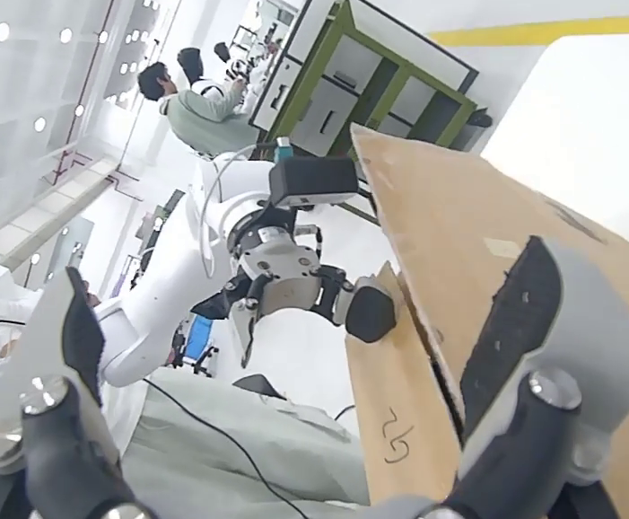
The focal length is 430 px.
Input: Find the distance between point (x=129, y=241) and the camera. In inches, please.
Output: 241.1
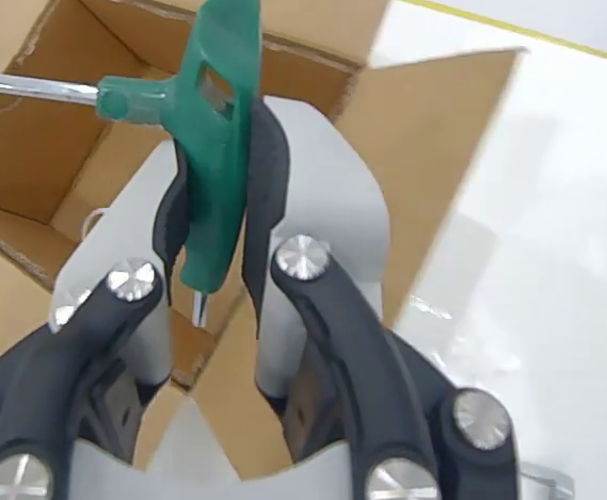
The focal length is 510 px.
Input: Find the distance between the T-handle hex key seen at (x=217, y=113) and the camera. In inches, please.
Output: 4.6
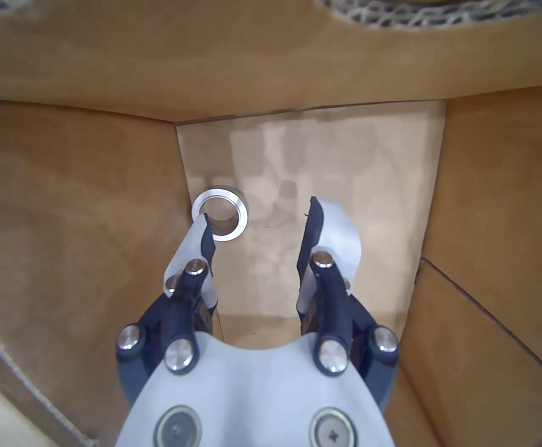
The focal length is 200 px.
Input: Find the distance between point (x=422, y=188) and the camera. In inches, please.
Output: 6.7
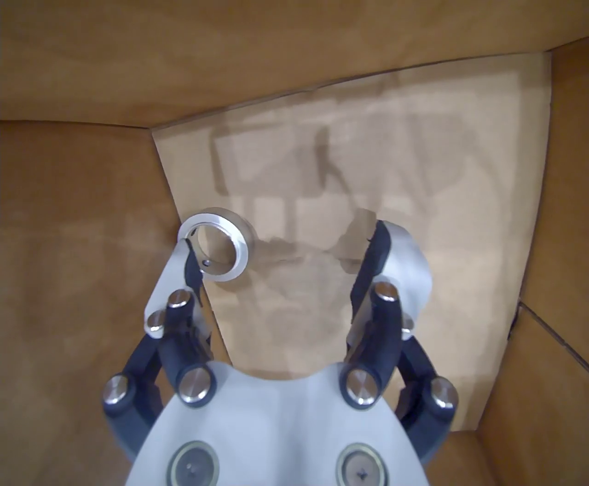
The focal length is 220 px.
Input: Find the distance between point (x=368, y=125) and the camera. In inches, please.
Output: 4.4
